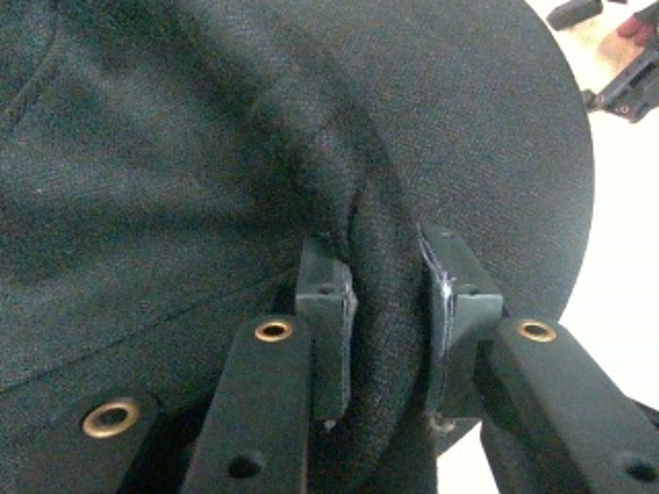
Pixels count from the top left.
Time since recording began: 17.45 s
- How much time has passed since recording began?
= 17.45 seconds have passed since recording began.
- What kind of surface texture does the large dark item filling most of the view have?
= It has a woven fabric texture with some folds and seams.
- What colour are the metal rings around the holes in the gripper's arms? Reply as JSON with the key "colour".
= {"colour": "gold"}
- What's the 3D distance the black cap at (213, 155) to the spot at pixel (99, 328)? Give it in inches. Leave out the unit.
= 2.5
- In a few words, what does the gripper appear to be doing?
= Gripping a fabric cap
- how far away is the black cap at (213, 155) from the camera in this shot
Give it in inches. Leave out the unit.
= 5.8
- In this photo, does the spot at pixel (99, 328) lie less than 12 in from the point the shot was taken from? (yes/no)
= Yes.
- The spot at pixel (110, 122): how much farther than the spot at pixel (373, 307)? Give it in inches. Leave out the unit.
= 2.7
